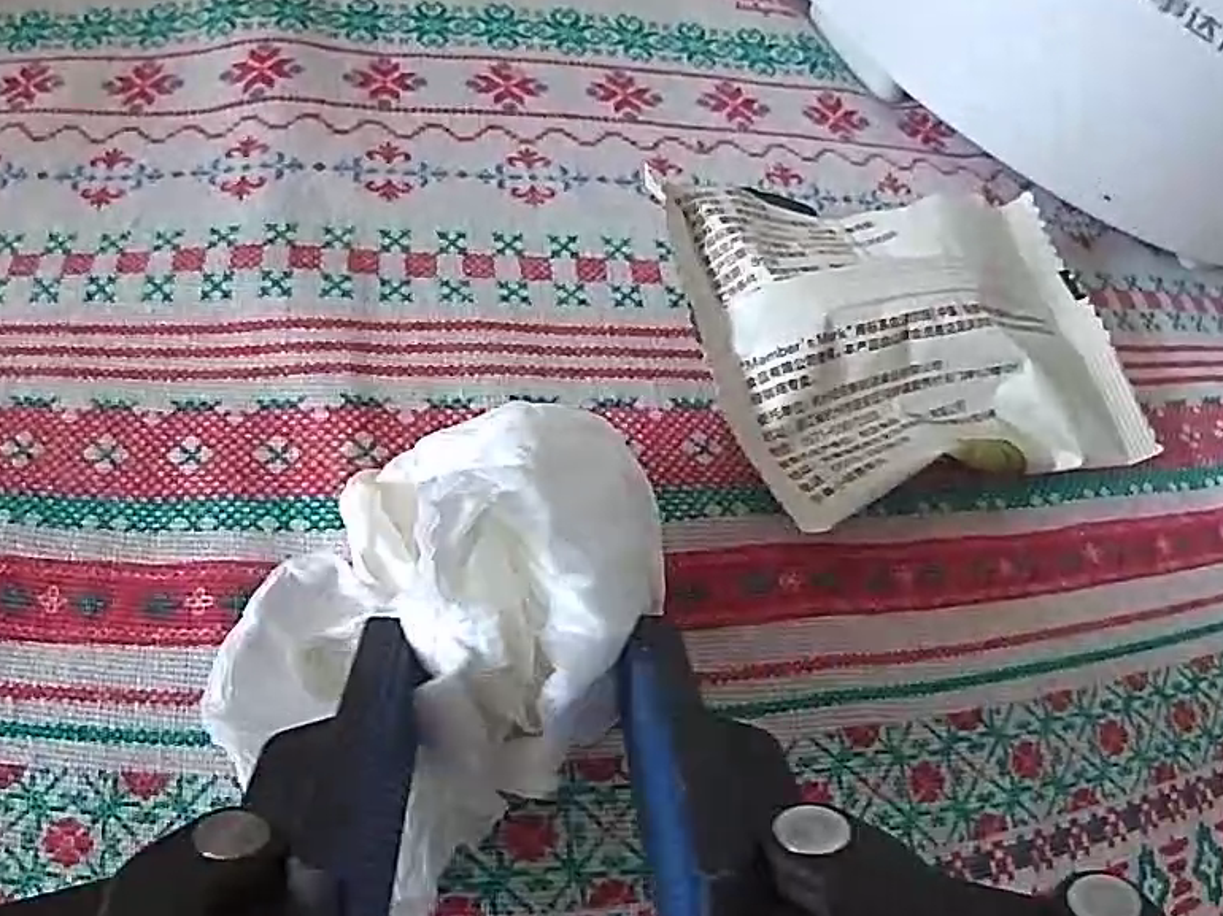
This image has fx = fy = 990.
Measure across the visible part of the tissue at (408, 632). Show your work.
Physical size ≈ 4.0 cm
Edge pixels: (308, 550), (564, 761)
Apparent size = √((564 − 308)² + (761 − 550)²) = 332 px
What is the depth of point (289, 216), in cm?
18.7
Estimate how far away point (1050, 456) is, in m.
0.174
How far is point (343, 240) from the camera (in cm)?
18.7
